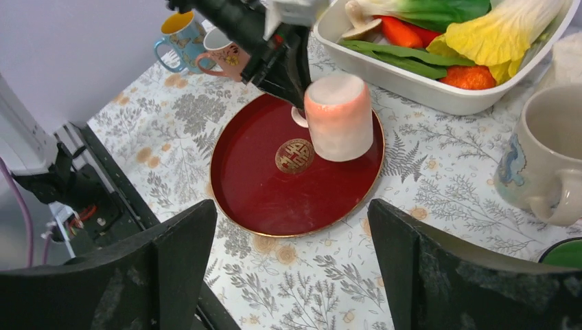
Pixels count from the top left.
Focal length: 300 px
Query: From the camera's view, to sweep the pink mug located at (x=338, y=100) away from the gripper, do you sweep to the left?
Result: no
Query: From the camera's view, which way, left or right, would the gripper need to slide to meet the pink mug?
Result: right
